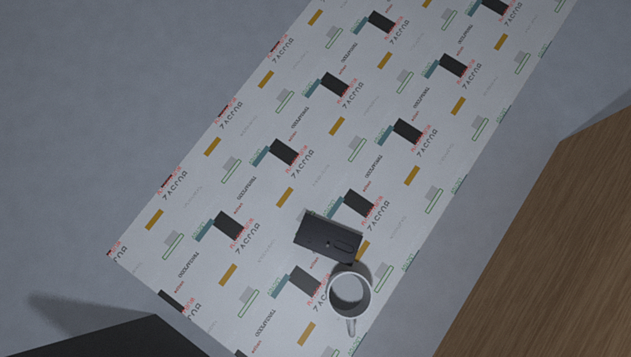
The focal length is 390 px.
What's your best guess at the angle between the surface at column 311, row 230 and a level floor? 0°
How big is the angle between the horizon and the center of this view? 77°
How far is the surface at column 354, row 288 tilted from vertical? 90°
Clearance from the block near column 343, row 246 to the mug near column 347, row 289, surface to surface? 1.0 centimeters
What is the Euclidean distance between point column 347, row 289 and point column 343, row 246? 8.5 centimeters
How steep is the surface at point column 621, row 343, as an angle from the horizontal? 90°
